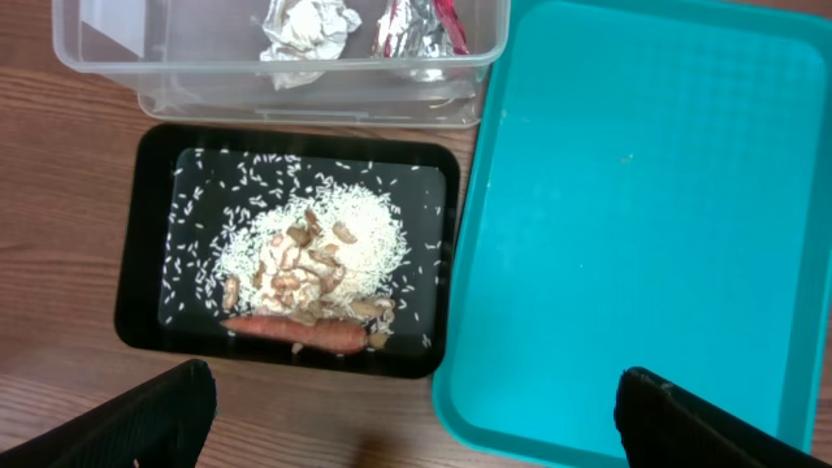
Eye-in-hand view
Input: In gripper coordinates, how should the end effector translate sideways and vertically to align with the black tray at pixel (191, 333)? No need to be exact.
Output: Left: 20 cm and down: 17 cm.
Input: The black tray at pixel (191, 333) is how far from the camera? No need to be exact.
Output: 37 cm.
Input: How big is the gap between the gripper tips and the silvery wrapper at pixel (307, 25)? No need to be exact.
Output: 34 cm.
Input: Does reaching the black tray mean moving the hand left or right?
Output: Left.
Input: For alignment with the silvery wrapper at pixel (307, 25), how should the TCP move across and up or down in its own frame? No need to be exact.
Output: Left: 9 cm and up: 8 cm.
